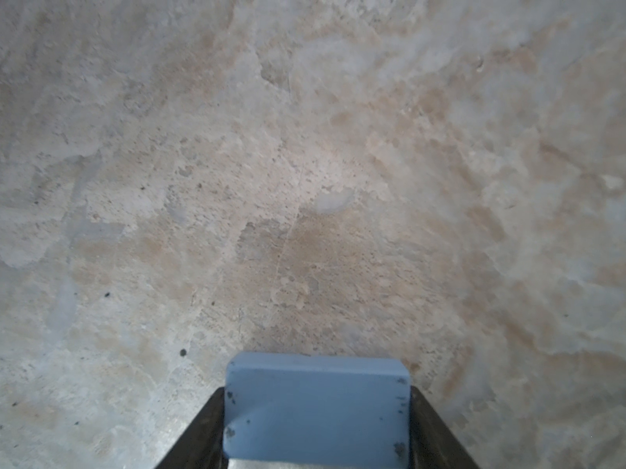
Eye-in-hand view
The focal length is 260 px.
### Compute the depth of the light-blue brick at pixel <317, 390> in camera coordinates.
about 0.082 m

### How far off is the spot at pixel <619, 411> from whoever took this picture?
about 0.091 m

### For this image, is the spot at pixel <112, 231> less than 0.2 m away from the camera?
yes

